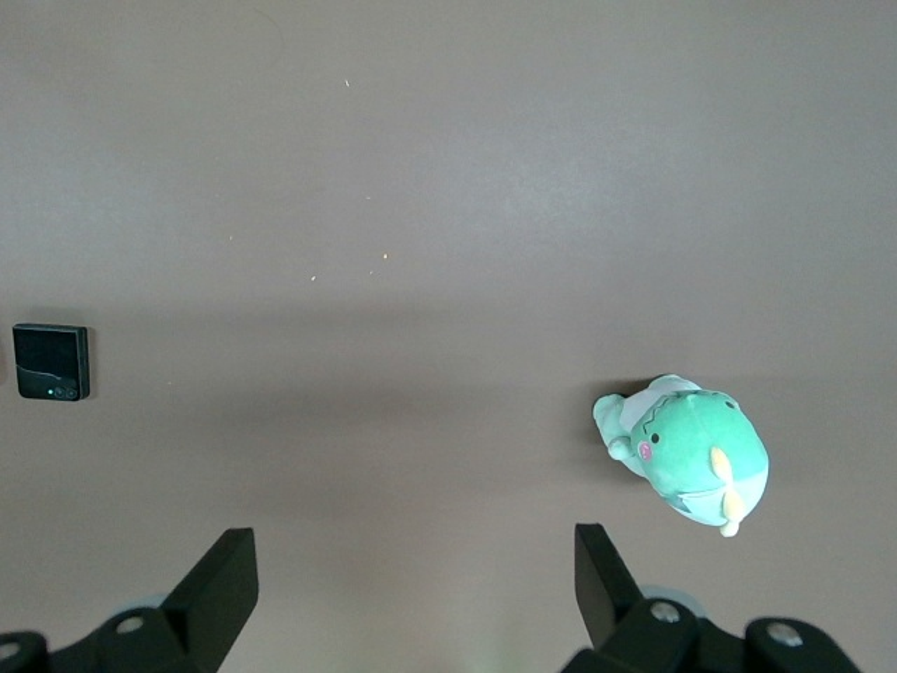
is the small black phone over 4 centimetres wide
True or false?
true
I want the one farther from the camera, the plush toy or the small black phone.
small black phone
